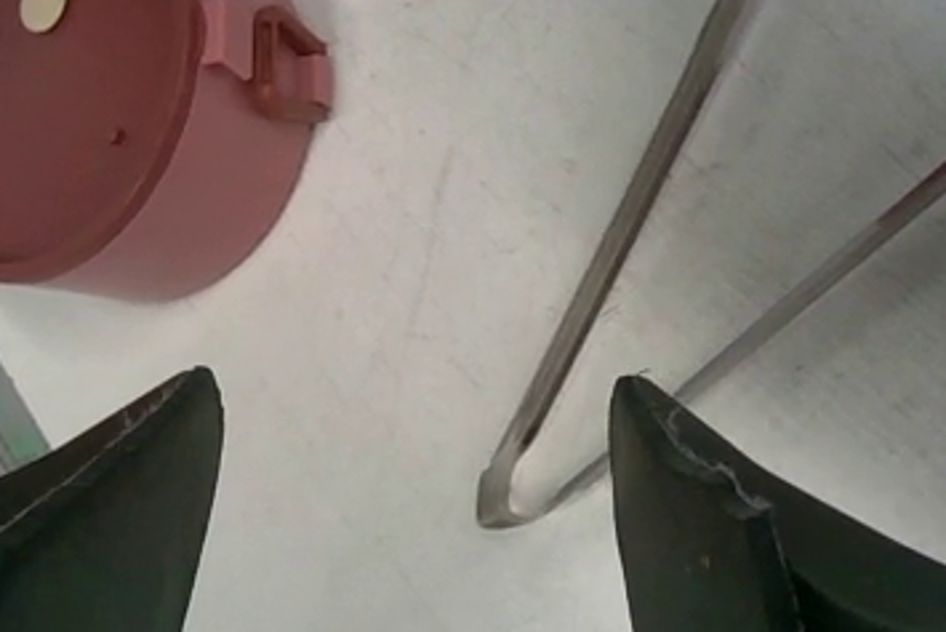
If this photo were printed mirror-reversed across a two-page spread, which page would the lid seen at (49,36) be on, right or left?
Right
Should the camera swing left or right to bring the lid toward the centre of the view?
Left
